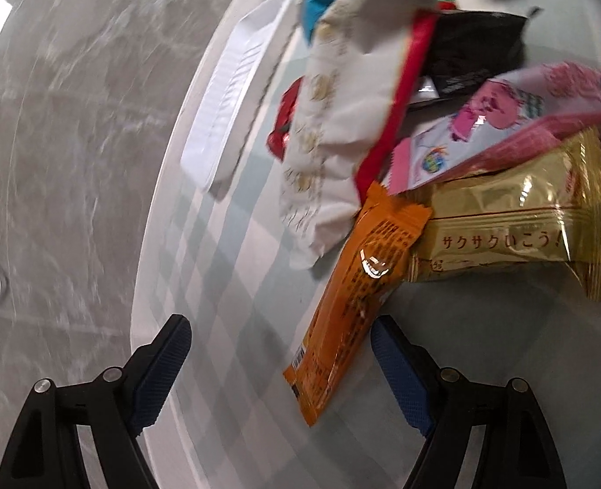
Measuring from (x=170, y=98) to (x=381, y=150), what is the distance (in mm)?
525

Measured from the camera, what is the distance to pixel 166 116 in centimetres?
47.2

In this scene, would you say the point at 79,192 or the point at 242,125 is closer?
the point at 242,125

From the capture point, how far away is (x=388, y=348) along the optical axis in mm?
97

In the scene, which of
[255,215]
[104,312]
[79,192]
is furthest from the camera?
[104,312]

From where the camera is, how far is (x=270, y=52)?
0.248 metres

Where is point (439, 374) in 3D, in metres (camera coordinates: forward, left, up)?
(0.071, -0.045, -0.041)

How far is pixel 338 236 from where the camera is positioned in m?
0.148

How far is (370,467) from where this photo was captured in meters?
0.110

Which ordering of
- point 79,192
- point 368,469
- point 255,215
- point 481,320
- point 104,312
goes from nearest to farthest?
point 481,320, point 368,469, point 255,215, point 79,192, point 104,312

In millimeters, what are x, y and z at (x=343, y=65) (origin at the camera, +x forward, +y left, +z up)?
(110, -22, 86)

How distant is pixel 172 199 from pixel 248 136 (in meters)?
0.280

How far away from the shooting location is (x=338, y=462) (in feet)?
0.415

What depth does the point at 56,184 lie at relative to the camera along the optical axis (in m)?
0.381

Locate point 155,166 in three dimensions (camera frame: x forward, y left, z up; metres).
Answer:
(0.494, 0.300, 0.165)

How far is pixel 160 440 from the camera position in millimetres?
344

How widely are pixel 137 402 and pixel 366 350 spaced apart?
0.361ft

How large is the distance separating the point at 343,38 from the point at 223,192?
239 mm

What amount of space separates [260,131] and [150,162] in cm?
35.7

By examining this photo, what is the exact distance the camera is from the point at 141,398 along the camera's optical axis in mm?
58

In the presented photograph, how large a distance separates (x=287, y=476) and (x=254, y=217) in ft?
0.749

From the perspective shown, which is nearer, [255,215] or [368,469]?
[368,469]

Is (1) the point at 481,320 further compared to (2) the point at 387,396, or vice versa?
(2) the point at 387,396
